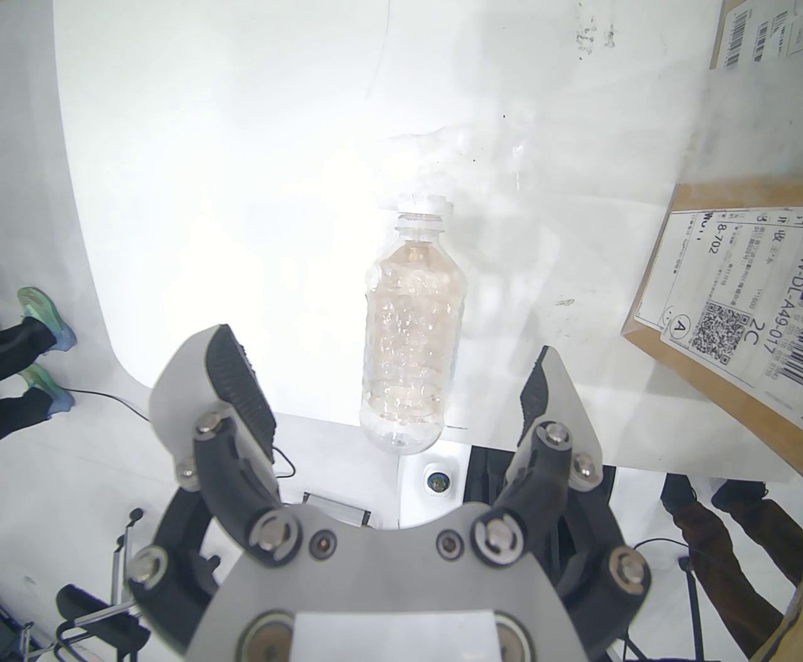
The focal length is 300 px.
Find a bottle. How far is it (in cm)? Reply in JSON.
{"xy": [416, 286], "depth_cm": 18.0}
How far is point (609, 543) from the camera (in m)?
0.067
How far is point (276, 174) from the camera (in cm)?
22.2
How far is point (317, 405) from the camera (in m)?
0.296
